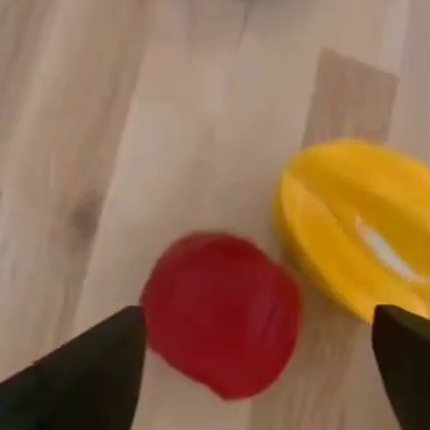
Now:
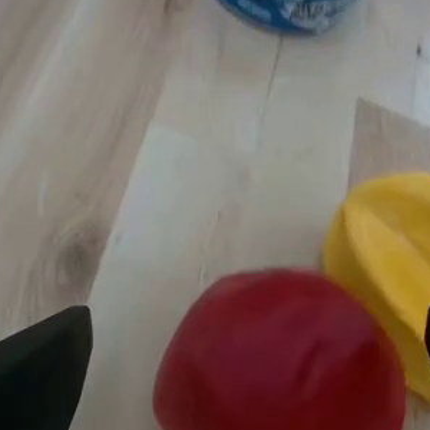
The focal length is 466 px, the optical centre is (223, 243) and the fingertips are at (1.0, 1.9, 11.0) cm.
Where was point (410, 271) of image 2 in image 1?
[325, 230]
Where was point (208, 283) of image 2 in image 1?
[171, 240]
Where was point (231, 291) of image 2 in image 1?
[184, 252]
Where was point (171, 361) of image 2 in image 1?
[141, 304]
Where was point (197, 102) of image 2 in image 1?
[171, 71]
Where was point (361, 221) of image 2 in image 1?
[291, 189]
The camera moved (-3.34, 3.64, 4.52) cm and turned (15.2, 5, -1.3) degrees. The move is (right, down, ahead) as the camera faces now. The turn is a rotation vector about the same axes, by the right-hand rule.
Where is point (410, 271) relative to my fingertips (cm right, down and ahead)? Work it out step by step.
In image 1: (325, 230)
Lens distortion: small
Without the rotation = (325, 230) rotated by (-15.2, -5, 1.3) degrees = (284, 357)
Disparity in x = 284 - 410 = -126 px
Pixels from centre = 284 - 223 = 61 px
Depth = (focal length × move right - pixels from centre × move ahead) / disparity = (466 × (-3.34) - 61 × 4.52) / (-126) = (-1556.44 - 275.72) / (-126) = -1832.16 / (-126) = 14.5 cm
Right of the camera = (x - centre x) × depth / focal length = (410 - 223) × 14.5 / 466 = 5.8 cm
Down from the camera = (y - centre y) × depth / focal length = (271 - 243) × 14.5 / 466 = 0.9 cm
From the fingertips = (right, down, depth) - fingertips = (5.8, 0.9, 14.5) - (1.0, 1.9, 11.0) = (4.8, -1.0, 3.5) cm
Between the fingers? no
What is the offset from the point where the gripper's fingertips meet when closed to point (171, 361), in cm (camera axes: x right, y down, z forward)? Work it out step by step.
In image 1: (141, 304)
Lens distortion: small
Without the rotation = (141, 304) rotated by (-15.2, -5, 1.3) degrees = (87, 438)
Disparity in x = 87 - 171 = -84 px
Pixels from centre = 87 - 223 = -136 px
Depth = (focal length × move right - pixels from centre × move ahead) / disparity = (466 × (-3.34) - (-136) × 4.52) / (-84) = (-1556.44 - (-614.72)) / (-84) = -941.72 / (-84) = 11.2 cm
Right of the camera = (x - centre x) × depth / focal length = (171 - 223) × 11.2 / 466 = -1.2 cm
Down from the camera = (y - centre y) × depth / focal length = (361 - 243) × 11.2 / 466 = 2.8 cm
From the fingertips = (right, down, depth) - fingertips = (-1.2, 2.8, 11.2) - (1.0, 1.9, 11.0) = (-2.2, 0.9, 0.2) cm
Between the fingers? maybe
